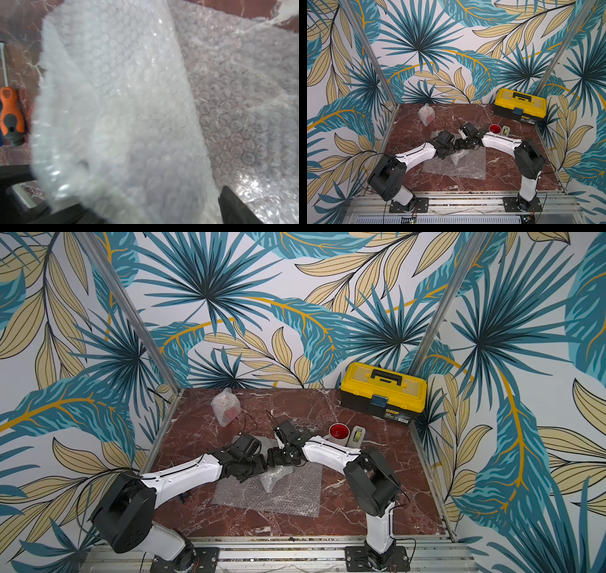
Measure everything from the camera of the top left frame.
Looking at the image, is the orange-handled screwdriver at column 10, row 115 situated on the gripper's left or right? left
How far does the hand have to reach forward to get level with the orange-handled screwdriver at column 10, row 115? approx. 6.6 in
